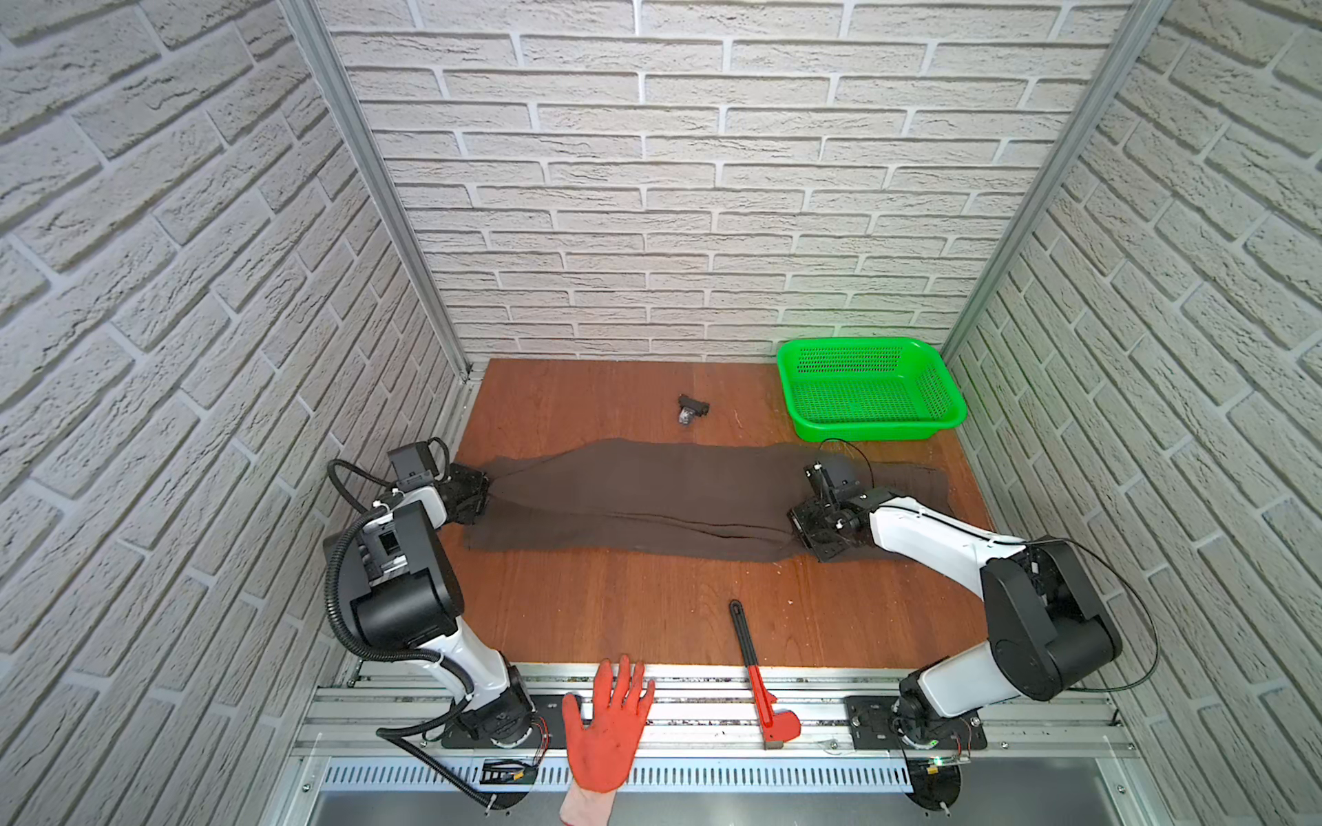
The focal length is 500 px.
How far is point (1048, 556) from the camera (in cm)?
47.6
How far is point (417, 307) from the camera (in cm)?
107.8
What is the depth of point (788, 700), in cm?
78.9
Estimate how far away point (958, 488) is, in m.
1.043
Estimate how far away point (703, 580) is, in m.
0.904
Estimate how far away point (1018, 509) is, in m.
0.996
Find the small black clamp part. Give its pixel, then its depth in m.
(688, 408), 1.139 m
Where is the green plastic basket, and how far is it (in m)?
(892, 388), 1.219 m
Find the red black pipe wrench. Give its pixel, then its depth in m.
(777, 727), 0.743 m
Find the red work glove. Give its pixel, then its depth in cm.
(610, 744), 71.8 cm
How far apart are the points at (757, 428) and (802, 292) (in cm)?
32.3
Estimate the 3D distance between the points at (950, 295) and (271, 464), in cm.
129.8
